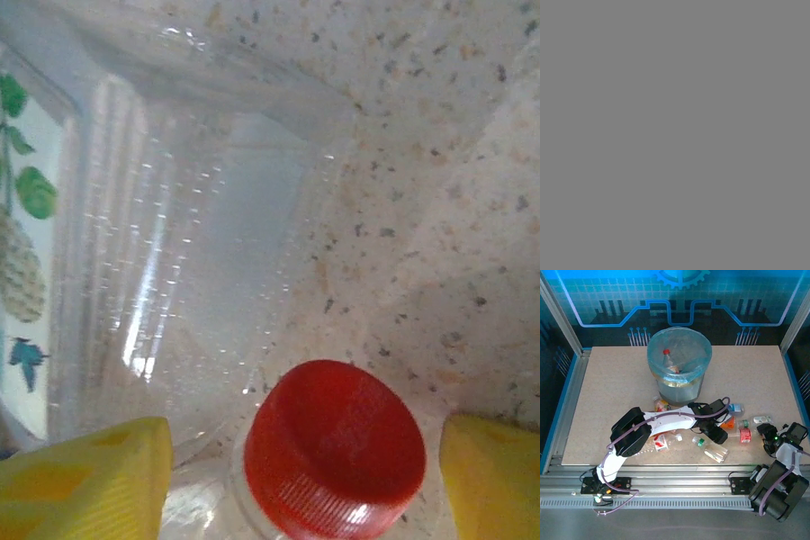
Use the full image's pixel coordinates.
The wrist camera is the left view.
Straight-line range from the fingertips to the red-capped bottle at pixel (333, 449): 1.9 cm.
